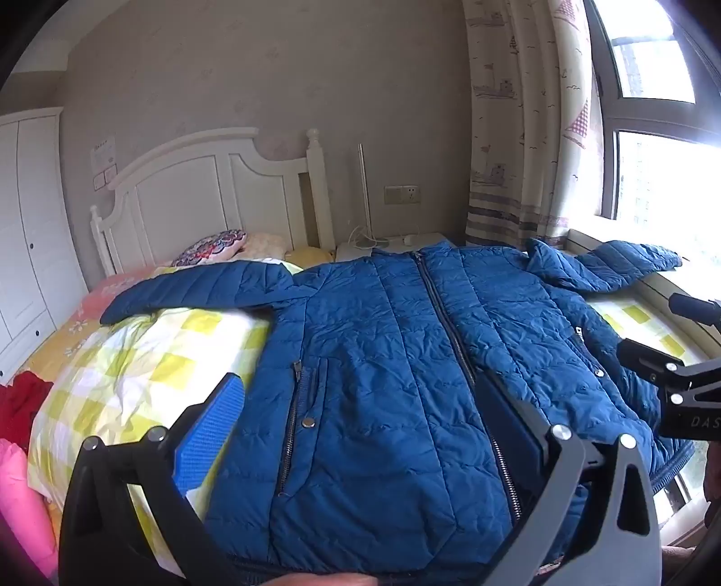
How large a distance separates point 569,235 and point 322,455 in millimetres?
834

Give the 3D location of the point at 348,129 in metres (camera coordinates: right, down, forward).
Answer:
(-0.042, -0.765, 1.114)

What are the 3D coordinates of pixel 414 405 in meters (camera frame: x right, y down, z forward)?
(0.055, 0.106, 0.254)

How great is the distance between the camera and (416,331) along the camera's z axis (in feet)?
1.202

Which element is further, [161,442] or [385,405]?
[385,405]

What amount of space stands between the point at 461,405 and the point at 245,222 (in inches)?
50.28

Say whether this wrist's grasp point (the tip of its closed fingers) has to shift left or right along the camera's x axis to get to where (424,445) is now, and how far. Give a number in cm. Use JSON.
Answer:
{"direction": "right", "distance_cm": 5.7}

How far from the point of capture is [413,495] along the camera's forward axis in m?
0.164

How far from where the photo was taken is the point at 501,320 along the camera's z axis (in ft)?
1.175

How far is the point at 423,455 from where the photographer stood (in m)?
0.199

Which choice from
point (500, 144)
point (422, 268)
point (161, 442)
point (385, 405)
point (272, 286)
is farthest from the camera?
point (500, 144)

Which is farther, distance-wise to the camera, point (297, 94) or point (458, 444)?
point (297, 94)

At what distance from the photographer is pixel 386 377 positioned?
0.292 metres

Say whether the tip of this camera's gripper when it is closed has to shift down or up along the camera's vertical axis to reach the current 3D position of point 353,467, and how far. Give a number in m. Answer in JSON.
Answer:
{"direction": "down", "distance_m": 0.105}

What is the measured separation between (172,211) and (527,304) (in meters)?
1.549

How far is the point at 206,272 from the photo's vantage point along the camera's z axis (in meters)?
0.516

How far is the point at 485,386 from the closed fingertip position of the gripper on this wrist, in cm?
6.1

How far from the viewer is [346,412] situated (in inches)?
10.14

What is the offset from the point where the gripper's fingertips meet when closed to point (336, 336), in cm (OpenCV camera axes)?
(-2.9, 1.9, 24.7)

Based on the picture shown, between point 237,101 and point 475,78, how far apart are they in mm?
1086

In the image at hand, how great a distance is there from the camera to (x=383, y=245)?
3.995 ft

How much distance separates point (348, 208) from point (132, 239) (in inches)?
50.88

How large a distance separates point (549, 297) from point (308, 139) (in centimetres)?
116.7

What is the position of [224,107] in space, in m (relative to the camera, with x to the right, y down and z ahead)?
(-0.651, -0.920, 1.013)

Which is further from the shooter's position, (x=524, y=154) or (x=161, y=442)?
(x=524, y=154)

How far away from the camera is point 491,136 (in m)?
0.871

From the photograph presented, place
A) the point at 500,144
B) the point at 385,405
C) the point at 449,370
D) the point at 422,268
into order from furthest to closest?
the point at 500,144
the point at 422,268
the point at 449,370
the point at 385,405
